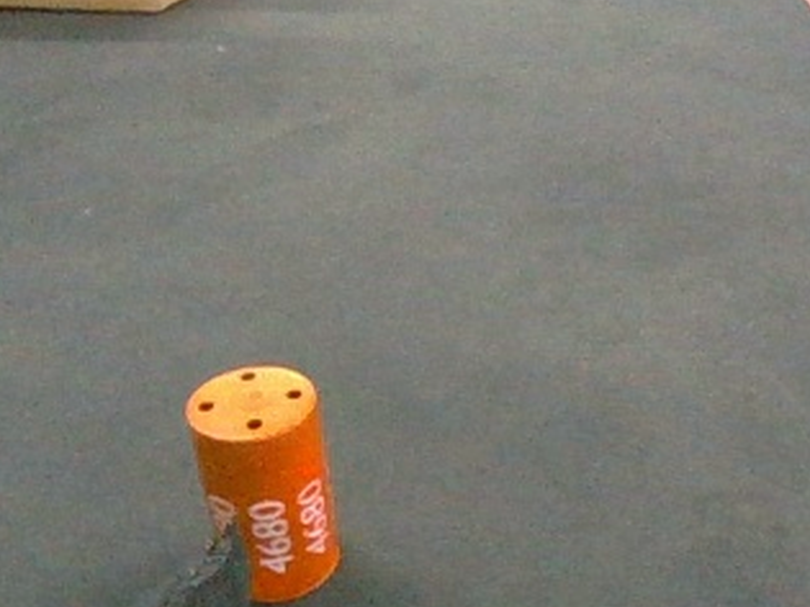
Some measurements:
Quick one: depth of the orange cap? Give it in centimetres. 36 cm
What's the minimum gripper opening that fits around the orange cap? Give it in centimetres. 4 cm
What is the maximum extent of the orange cap? Give it in centimetres. 9 cm
